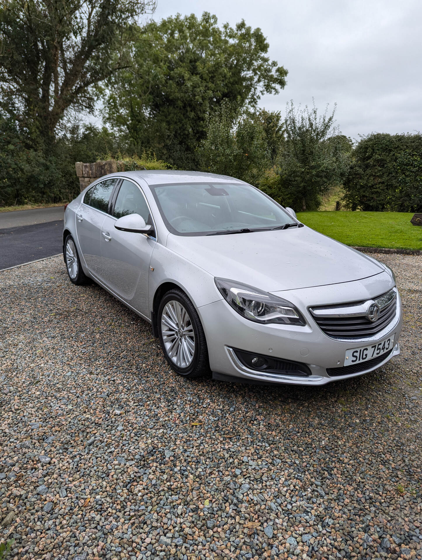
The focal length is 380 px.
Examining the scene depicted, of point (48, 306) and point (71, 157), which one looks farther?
point (71, 157)

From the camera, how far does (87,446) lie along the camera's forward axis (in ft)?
7.88

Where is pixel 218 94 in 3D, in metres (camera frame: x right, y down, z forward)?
(0.49, -12.76, 26.30)

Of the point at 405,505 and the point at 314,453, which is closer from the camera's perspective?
the point at 405,505

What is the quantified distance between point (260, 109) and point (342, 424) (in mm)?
33812

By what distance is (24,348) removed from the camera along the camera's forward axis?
3.69 m

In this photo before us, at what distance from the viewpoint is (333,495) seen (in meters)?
2.07

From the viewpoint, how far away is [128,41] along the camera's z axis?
18.7 meters

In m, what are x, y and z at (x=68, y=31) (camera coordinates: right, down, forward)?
(-5.95, -10.42, 16.02)

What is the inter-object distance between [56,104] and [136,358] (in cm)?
1813

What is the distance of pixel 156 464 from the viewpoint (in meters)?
2.26

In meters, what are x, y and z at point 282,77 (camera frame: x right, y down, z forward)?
(5.54, -15.67, 29.61)

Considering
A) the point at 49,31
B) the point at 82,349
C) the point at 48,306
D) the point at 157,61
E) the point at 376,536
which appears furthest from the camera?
the point at 157,61

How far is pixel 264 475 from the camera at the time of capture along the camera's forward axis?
7.22 feet

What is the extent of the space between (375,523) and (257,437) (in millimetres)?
813

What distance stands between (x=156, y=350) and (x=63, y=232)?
2.89 metres

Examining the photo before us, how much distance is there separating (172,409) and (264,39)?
3222 centimetres

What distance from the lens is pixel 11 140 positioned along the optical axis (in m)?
15.4

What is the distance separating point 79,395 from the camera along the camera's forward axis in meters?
2.93

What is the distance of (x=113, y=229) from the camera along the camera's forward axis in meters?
4.06

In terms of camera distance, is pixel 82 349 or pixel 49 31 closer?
pixel 82 349

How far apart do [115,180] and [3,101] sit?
1495 cm

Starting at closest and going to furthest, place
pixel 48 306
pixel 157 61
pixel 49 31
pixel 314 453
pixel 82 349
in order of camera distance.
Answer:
pixel 314 453, pixel 82 349, pixel 48 306, pixel 49 31, pixel 157 61
